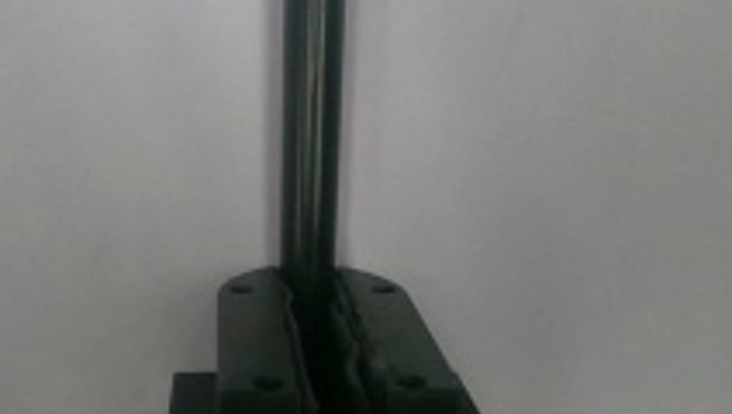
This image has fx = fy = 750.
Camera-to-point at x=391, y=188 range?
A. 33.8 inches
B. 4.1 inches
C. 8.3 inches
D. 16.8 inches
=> B.
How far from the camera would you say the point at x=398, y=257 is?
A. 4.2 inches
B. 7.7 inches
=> A.
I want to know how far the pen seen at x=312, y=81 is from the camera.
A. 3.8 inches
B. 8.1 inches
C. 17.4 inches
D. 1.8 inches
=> A.
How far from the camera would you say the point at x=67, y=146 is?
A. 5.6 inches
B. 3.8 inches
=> B.
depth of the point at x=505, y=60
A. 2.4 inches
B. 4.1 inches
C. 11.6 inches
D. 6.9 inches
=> B.
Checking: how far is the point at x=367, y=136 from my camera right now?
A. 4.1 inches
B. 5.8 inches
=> A.
